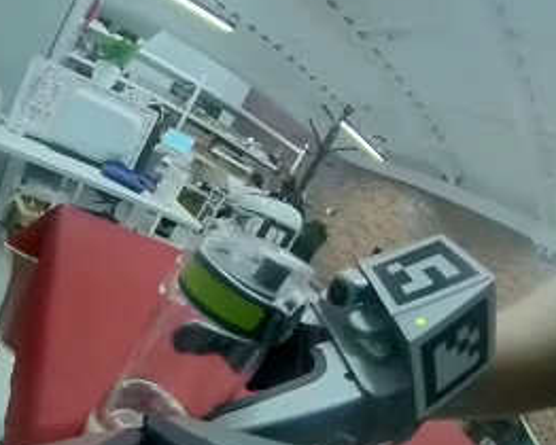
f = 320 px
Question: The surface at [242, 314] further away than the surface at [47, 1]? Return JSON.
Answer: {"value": false}

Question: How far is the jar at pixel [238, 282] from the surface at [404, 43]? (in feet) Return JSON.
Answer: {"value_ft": 12.1}

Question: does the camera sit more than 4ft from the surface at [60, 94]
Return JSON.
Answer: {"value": false}

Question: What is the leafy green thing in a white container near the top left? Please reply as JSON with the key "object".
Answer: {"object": "potted plant"}

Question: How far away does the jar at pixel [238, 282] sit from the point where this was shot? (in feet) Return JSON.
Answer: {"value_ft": 0.5}

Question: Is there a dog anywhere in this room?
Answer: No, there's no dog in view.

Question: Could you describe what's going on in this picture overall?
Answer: This is a tilted view of an indoor workspace, with a clear container with a green band in the foreground beside a gripper-like device carrying black-and-white square markers. A red surface lies beneath and behind it. Farther back there are white shelves and tables, a potted plant, a dark branching stand and a brick-patterned wall.

